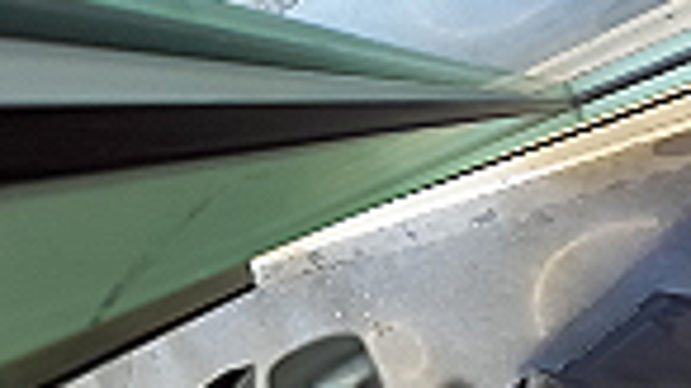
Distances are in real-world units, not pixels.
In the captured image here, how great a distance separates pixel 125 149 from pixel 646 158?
931 millimetres

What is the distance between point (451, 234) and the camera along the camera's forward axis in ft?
3.475

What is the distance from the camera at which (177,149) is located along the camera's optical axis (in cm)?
14.3

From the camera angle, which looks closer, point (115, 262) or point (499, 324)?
point (115, 262)

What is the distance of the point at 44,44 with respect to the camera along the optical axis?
128 mm

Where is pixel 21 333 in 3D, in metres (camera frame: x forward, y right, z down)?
(0.138, -0.106, 0.046)

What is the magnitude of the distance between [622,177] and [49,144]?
3.142 ft

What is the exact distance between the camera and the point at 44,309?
14.0cm

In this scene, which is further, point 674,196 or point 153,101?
point 674,196

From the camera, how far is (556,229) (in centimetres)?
93.1

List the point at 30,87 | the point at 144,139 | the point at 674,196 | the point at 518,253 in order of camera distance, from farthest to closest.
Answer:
the point at 518,253 → the point at 674,196 → the point at 144,139 → the point at 30,87

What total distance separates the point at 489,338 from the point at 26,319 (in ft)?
3.451

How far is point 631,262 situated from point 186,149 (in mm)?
957

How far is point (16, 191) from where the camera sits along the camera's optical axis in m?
0.111

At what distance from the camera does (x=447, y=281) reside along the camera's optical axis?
107.9 centimetres

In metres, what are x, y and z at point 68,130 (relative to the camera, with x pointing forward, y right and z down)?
(0.116, -0.077, -0.018)

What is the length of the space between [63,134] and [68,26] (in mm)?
46

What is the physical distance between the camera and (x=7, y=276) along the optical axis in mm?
125

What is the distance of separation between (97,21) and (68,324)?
0.345 feet

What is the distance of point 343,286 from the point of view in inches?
49.04

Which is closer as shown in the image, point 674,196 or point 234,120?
point 234,120

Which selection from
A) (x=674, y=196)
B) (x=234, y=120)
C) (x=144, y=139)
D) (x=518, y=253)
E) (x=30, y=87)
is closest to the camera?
(x=30, y=87)

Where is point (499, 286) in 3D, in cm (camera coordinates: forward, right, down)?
(101.4, 35.9, 21.6)
